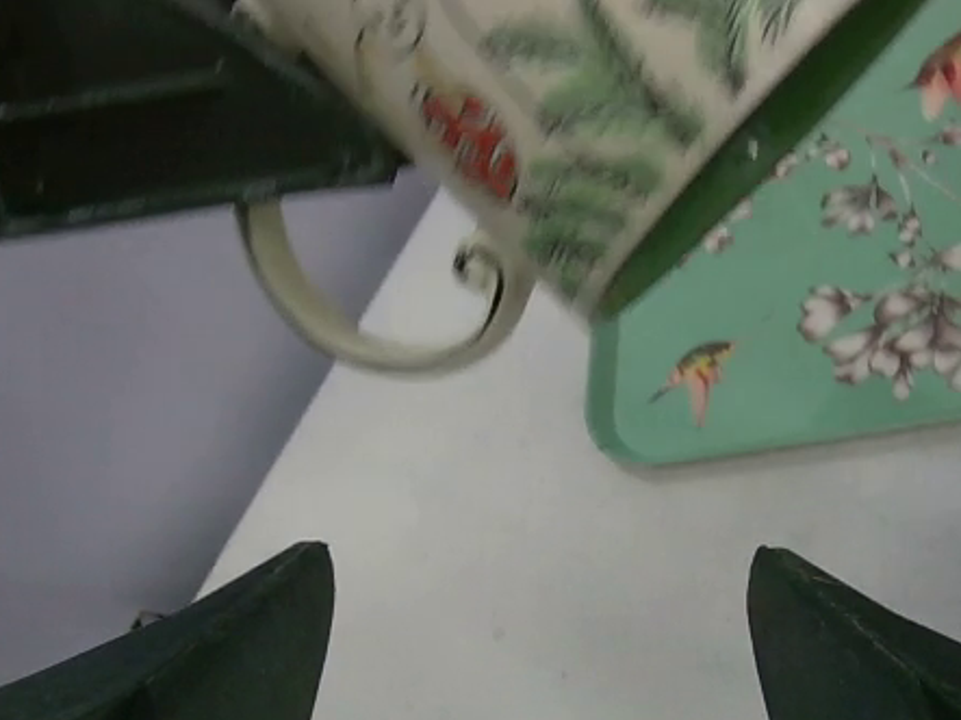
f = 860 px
Q: Distance of the mint flowered tray at (905, 278) from the gripper fingertips?
A: About 13.7 inches
Q: How far is the mug at (565, 81) from where the fingertips are?
A: About 3.1 inches
